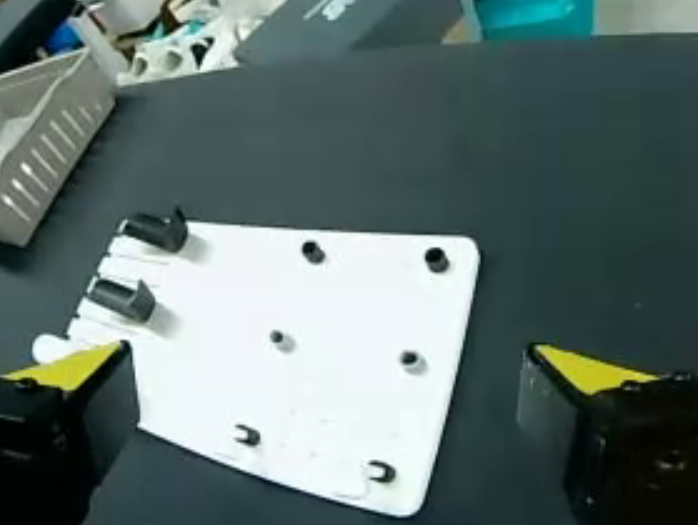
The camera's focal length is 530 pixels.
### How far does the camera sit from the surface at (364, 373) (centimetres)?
About 28.2cm from the camera.

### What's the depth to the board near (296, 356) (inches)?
Close to 11.9in.

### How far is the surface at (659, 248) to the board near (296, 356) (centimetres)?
~21.3cm

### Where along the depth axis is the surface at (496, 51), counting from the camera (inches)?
The surface at (496, 51) sits about 15.0in away.

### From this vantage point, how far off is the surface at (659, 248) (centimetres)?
The surface at (659, 248) sits about 25.7cm away.

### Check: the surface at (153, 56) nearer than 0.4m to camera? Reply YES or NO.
NO

